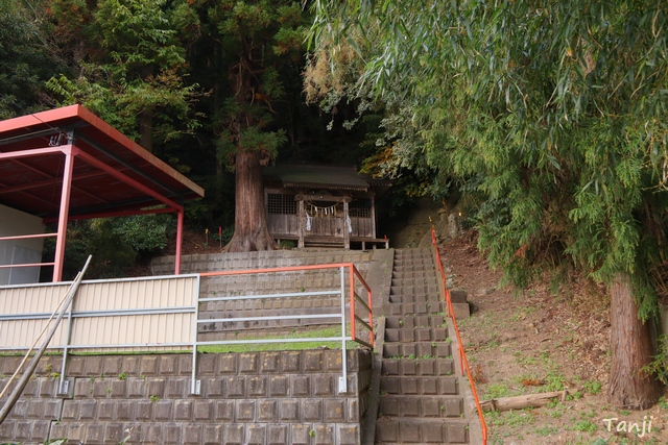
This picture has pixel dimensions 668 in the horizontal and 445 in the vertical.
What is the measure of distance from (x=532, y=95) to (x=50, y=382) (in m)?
6.49

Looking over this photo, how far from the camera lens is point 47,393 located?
20.4 feet

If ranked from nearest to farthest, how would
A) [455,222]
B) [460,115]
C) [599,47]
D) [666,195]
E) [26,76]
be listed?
[599,47] → [666,195] → [460,115] → [26,76] → [455,222]

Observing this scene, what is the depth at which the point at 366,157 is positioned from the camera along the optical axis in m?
21.2

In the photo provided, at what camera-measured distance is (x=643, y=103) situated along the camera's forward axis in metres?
4.42

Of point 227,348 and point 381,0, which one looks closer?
point 381,0

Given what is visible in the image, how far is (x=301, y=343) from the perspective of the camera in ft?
28.3

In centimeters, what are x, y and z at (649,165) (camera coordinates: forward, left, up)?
(510, -312, 57)

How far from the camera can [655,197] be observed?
5.93m

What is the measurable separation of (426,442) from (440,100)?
4082 mm

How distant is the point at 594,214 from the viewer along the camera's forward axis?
17.4 feet

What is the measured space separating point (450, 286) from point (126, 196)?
25.4 feet

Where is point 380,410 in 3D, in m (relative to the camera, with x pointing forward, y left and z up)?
(6.63, -0.60, -2.41)

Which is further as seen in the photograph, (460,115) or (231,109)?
(231,109)

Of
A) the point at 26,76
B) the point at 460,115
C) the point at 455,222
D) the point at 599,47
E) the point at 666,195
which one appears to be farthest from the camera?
the point at 455,222

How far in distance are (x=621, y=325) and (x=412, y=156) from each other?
780cm

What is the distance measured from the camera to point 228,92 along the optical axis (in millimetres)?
20672

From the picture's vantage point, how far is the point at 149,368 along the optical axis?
6023 mm

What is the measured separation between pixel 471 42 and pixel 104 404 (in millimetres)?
5605

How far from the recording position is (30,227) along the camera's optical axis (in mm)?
11227

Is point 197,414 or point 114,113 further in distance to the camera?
point 114,113

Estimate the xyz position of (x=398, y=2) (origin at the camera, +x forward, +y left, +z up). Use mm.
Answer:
(4762, -592, 2032)

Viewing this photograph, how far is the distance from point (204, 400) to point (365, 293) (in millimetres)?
6730
